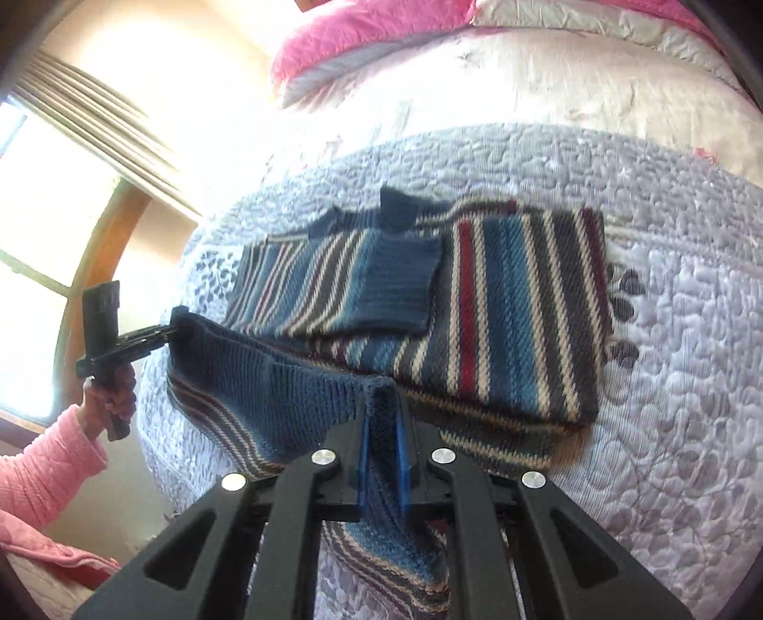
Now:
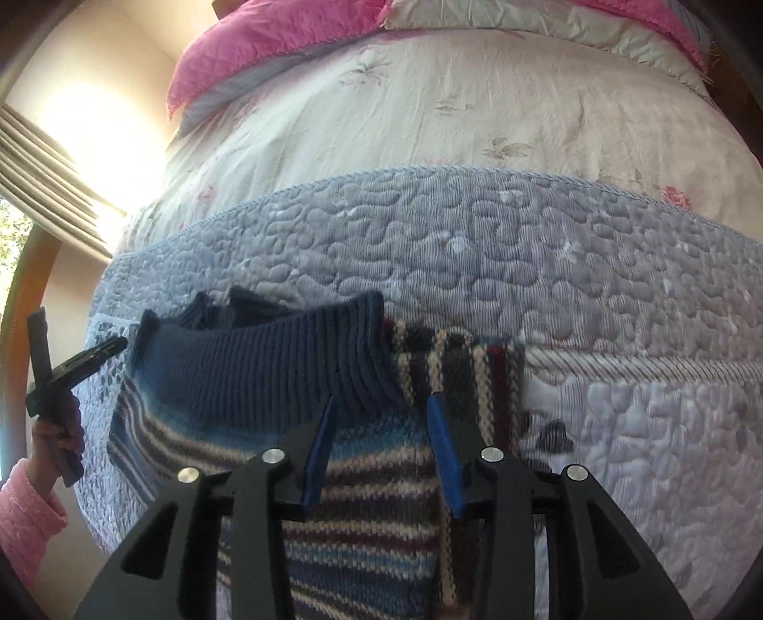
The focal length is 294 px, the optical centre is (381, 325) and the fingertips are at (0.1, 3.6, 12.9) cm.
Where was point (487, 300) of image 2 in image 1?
[575, 196]
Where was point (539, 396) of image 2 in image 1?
[616, 253]
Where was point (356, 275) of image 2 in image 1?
[483, 181]
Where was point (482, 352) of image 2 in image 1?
[578, 210]
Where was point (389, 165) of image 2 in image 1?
[498, 121]
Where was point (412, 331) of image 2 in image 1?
[529, 207]
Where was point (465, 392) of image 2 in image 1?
[569, 237]
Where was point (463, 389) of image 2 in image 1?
[568, 234]
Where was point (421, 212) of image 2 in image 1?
[526, 146]
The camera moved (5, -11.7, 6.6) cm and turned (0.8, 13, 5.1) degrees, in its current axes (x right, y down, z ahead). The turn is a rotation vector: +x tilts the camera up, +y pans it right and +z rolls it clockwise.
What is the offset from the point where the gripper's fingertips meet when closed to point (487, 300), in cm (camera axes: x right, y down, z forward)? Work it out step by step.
Same point in image 1: (575, 196)
Lens distortion: too large to triangulate
Depth by eye: about 18.5 cm
Right of the camera: about 7.0 cm
Down from the camera: about -1.6 cm
From the fingertips = (right, down, depth) - fingertips = (7.0, -1.6, 18.5) - (0.1, 3.6, 12.9) = (6.9, -5.2, 5.6) cm
Between the fingers? no
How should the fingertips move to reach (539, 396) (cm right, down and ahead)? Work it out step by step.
Same point in image 1: (616, 253)
Lens distortion: too large to triangulate
Depth by eye: about 15.8 cm
Right of the camera: about 9.7 cm
Down from the camera: about 4.3 cm
From the fingertips = (right, down, depth) - fingertips = (9.7, 4.3, 15.8) - (0.1, 3.6, 12.9) = (9.6, 0.7, 2.9) cm
Between the fingers? no
